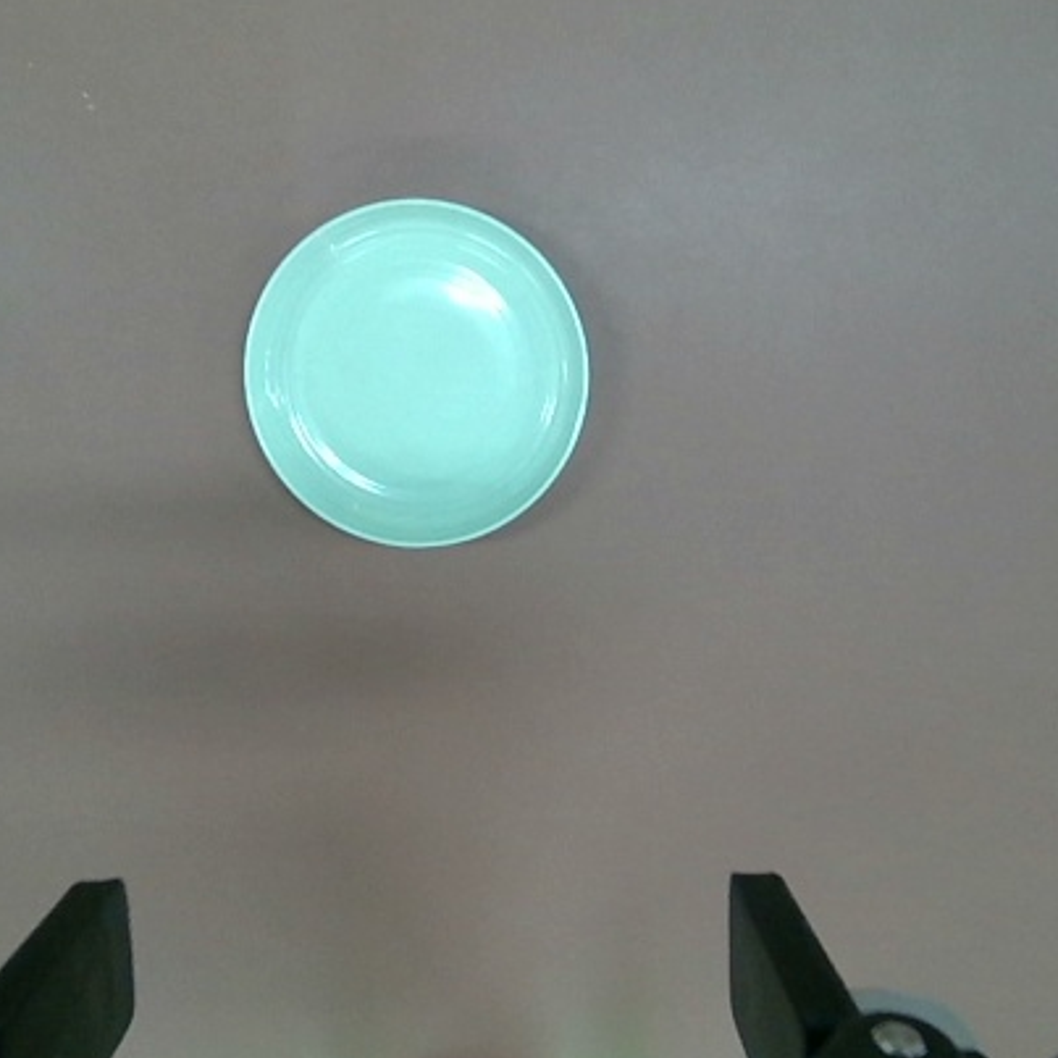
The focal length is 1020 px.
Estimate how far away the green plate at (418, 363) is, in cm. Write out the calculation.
True size ≈ 19.8 cm
Edges: (416, 200), (416, 547)
Size in the image = 547 − 200 = 347 px
Distance from the camera = focal length × true size / size in the image = 1020 × 19.8 / 347 = 58.2 cm
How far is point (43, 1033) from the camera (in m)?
0.120
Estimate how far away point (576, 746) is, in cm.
64.9
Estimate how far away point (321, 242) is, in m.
0.574
